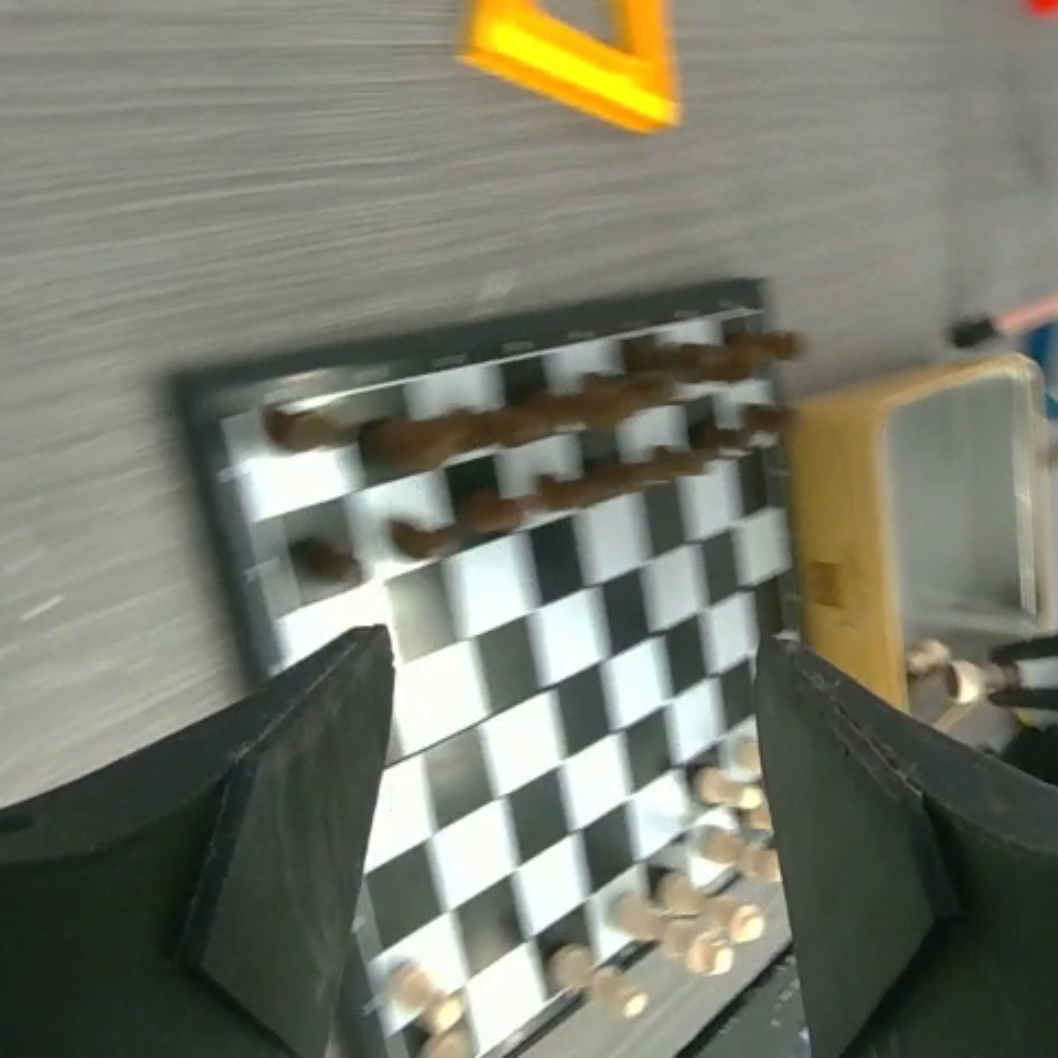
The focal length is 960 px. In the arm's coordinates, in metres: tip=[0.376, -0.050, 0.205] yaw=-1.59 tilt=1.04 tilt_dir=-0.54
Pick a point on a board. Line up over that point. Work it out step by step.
Board: at (583, 627)
Spot straight below the gripper: (171, 579)
Error right in the image ~ 0.158 m
Error up in the image ~ -0.026 m
Image right, in the arm's axes = (cos(yaw), sin(yaw)) = (cos(-1.59), sin(-1.59)) = (-0.019, -1.000)
Image up, in the arm's axes = (-sin(yaw), cos(yaw)) = (1.000, -0.019)
Move = error right * image right + error up * image up = 0.158 * (-0.019, -1.000) + (-0.026) * (1.000, -0.019) = (-0.029, -0.158) m
New position = tip + move = (0.376, -0.050) + (-0.029, -0.158) = (0.347, -0.208) m
Distance to move = sqrt((-0.029)**2 + (-0.158)**2) = 0.161 m
Lined up already (within 0.02 m)? 0.161 >= 0.02, so no
